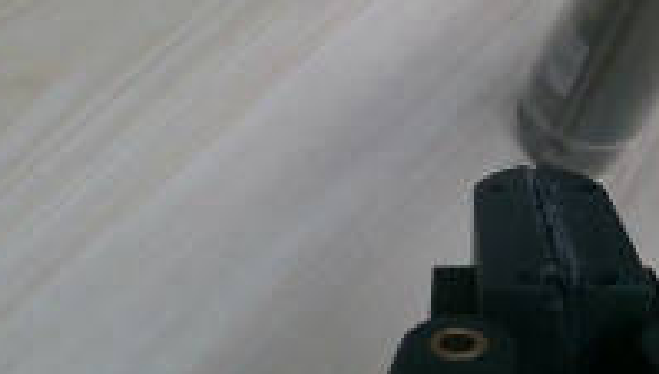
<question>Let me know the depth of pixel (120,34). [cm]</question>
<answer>24.0</answer>
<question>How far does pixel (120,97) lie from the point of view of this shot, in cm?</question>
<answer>23.0</answer>
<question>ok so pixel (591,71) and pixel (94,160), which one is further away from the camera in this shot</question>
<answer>pixel (94,160)</answer>
